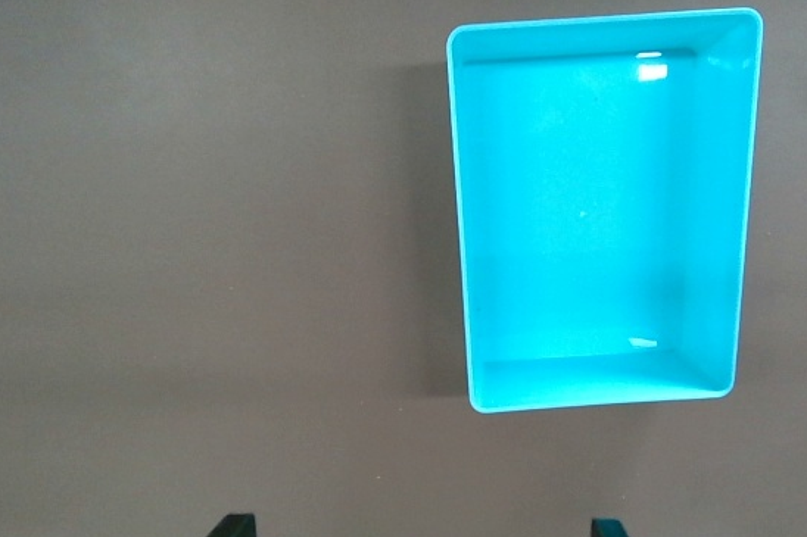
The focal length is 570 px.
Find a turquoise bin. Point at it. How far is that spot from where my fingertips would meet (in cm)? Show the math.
Where the fingertips would meet: pixel (428, 530), depth ≈ 16.4 cm
Turquoise bin: pixel (604, 128), depth ≈ 54.5 cm
Ahead = object depth − fingertip depth = 54.5 − 16.4 = 38.1 cm
Right of the fingertips ≈ 14.4 cm
Down from the fingertips ≈ -24.6 cm
Straight-line distance = √(ahead² + right² + down²) = √(38.1² + 14.4² + (-24.6)²) = 47.6 cm
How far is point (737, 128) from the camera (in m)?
0.47
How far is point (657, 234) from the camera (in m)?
0.57
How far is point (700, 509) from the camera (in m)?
0.67
